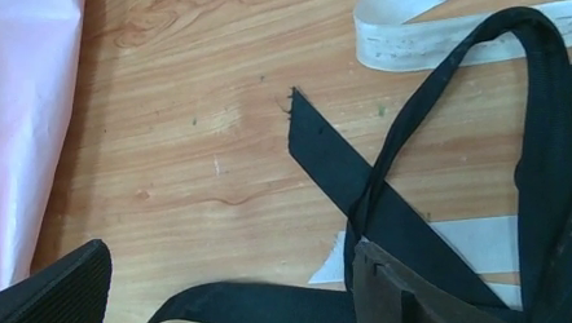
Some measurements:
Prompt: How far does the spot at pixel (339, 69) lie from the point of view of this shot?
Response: around 28.0 cm

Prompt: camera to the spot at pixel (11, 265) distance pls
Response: around 29.9 cm

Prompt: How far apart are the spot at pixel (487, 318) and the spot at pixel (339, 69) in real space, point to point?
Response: around 19.9 cm

